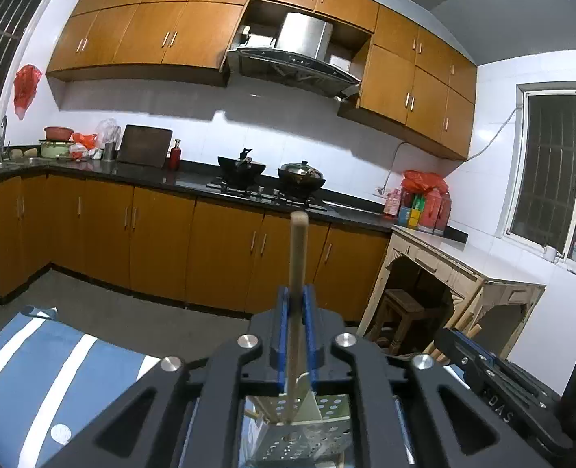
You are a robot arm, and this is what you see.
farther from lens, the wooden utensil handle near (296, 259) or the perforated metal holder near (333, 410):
The perforated metal holder.
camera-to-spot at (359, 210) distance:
1.97 m.
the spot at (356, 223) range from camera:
1.45 m.
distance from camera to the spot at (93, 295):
1.20 m.
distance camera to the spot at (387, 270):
1.46 m.
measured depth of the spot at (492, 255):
1.31 m.
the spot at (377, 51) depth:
1.33 m.
